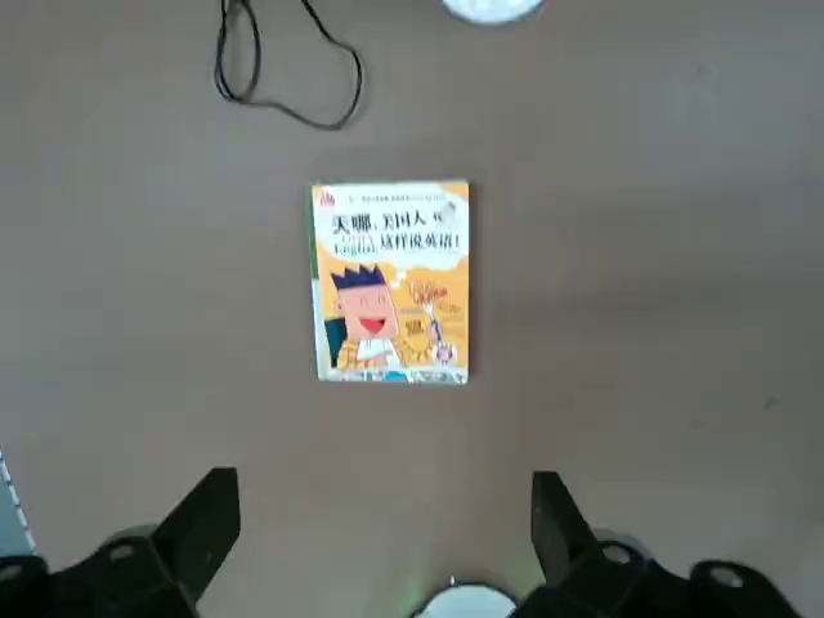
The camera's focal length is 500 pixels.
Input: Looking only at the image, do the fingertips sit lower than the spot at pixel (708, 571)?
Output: No.
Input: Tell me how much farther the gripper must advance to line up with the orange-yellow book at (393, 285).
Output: 43.9 cm.
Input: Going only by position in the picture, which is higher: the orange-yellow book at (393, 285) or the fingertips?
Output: The orange-yellow book at (393, 285).
